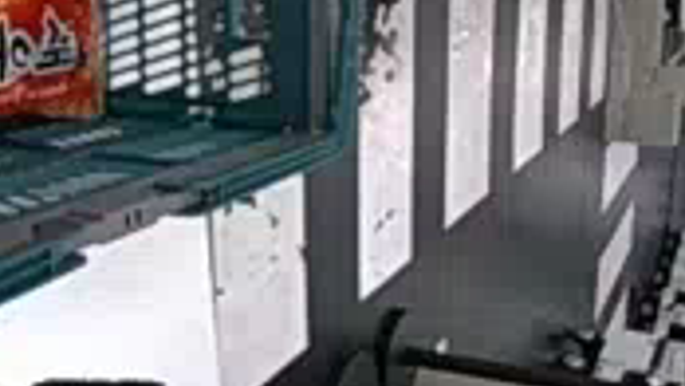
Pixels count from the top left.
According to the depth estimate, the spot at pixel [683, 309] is 9.52 m from the camera.
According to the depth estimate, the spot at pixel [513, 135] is 4.02 m from the camera.
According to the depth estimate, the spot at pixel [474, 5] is 3.29 m from the camera.
